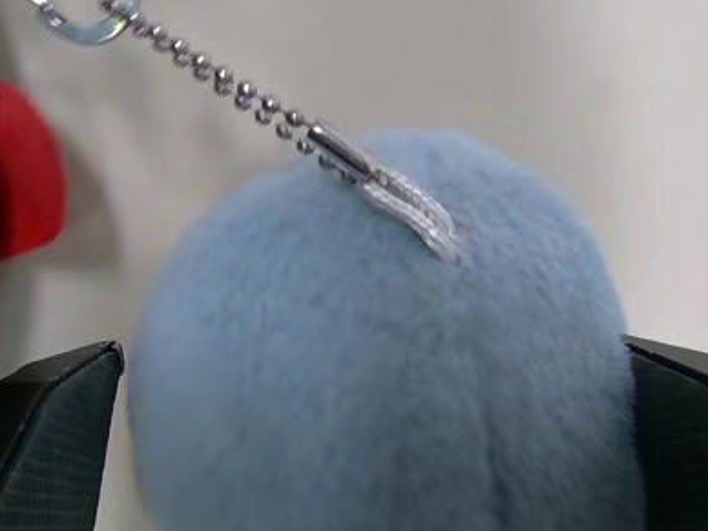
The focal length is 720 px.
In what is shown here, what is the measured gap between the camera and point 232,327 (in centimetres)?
8.2

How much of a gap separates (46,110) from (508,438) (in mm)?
85

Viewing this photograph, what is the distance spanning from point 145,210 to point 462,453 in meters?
0.069

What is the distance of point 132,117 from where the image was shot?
116mm

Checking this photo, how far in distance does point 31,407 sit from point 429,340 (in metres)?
0.042

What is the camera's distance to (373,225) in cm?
8.3

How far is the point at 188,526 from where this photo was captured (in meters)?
0.081

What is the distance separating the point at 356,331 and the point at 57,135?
0.211ft

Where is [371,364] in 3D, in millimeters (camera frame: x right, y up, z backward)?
(2, -10, -78)

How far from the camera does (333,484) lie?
7.5 cm

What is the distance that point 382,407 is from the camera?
0.076 m

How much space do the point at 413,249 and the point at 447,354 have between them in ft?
0.041

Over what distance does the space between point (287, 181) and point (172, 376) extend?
0.027 metres

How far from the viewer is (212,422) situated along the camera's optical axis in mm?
80

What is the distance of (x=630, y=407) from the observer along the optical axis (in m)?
0.090

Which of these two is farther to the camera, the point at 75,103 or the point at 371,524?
the point at 75,103

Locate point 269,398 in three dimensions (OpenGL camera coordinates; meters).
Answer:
(-0.010, -0.014, -0.078)

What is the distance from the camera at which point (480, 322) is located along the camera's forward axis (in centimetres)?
8.1

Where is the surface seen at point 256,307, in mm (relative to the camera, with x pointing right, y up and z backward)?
(-11, -5, -82)

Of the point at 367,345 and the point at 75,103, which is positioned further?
the point at 75,103

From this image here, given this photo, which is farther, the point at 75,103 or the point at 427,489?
the point at 75,103
